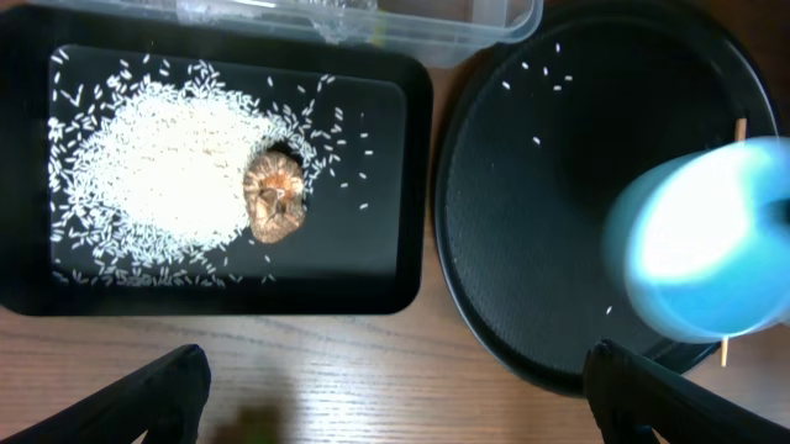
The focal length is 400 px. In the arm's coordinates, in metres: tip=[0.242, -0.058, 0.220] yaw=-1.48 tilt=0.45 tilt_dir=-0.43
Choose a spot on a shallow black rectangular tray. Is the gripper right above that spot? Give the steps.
Shallow black rectangular tray: at (347, 263)
Where the gripper would land: (329, 244)
Error right in the image: about 0.014 m
Error up in the image: about -0.015 m
Image right, in the arm's axes = (cos(yaw), sin(yaw)) = (cos(-1.48), sin(-1.48)) = (0.091, -0.996)
Image up, in the arm's axes = (-sin(yaw), cos(yaw)) = (0.996, 0.091)
Move = error right * image right + error up * image up = 0.014 * (0.091, -0.996) + (-0.015) * (0.996, 0.091) = (-0.014, -0.015) m
Goal = tip + move = (0.242, -0.058) + (-0.014, -0.015) = (0.228, -0.073) m
Length of the move = sqrt((-0.014)^2 + (-0.015)^2) = 0.021 m
Lined up (within 0.02 m)? 0.021 >= 0.02, so no
